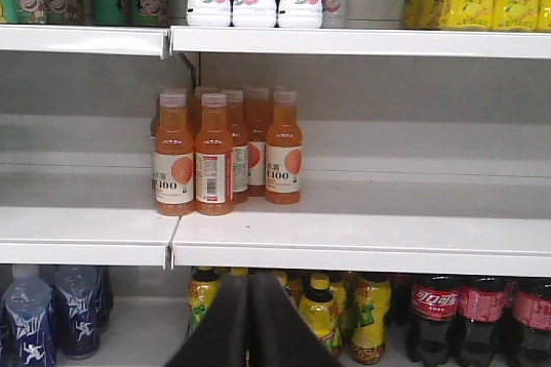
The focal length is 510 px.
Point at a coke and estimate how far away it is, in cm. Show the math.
Location: (435, 292)
Opposite edges: (412, 318), (449, 323)
Size in pixels = √((449 − 412)² + (323 − 318)²) = 37 px
True size ≈ 6.4 cm
Depth = focal length × true size ÷ size in pixels = 510 × 6.4 ÷ 37 = 88.2 cm
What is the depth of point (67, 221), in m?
0.795
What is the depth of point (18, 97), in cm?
101.0
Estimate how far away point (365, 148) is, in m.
1.034
